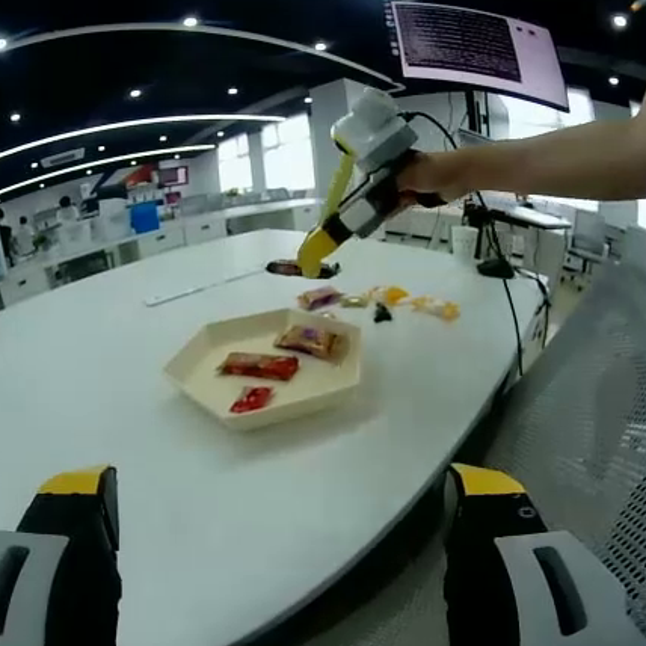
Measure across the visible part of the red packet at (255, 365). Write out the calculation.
Actual span ≈ 8.3 cm
Endpoints: (222, 363), (298, 369)
Apparent span = √((298 - 222)² + (369 - 363)²) = 76 px
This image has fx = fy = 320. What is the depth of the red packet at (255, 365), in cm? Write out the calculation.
Depth = focal length · actual span / apparent span = 320 · 8.3 / 76 = 34.9 cm
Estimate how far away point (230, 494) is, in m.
0.211
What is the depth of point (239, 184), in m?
5.396
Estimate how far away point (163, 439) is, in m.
0.267
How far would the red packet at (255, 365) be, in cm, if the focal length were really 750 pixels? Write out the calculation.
Depth = focal length · actual span / apparent span = 750 · 8.3 / 76 = 81.9 cm
